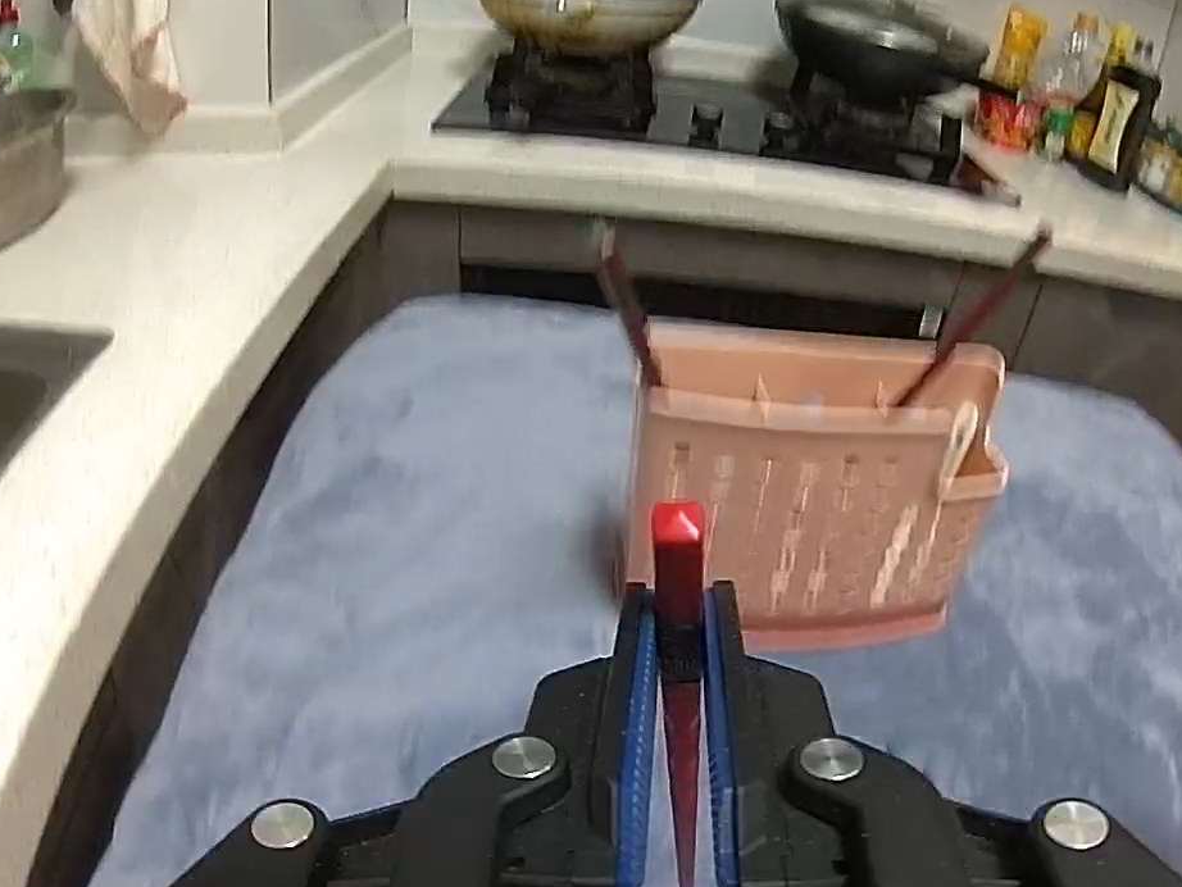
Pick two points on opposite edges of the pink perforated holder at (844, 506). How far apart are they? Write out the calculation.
Actual size: about 16.4 cm
Opposite edges: (808, 647), (829, 336)
Apparent size = sqrt((829 - 808)^2 + (647 - 336)^2) = 312 px
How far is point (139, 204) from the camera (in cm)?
63.6
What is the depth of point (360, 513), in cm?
44.0
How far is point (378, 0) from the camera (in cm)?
104.8
